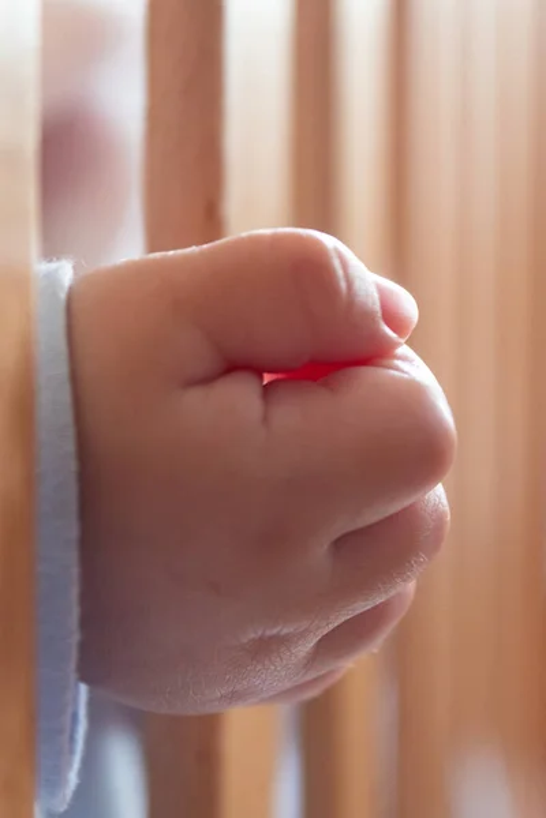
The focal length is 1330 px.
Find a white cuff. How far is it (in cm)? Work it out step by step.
Location: (56, 552)
Edges: (52, 266), (60, 810)
Size in pixels = sqrt((60 - 52)**2 + (810 - 266)**2) = 544 px
Real size ~ 5.7 cm
Depth = focal length * real size / size in pixels = 1330 * 5.7 / 544 = 13.9 cm
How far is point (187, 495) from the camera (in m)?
0.141
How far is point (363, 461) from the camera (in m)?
0.144
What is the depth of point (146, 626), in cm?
14.7
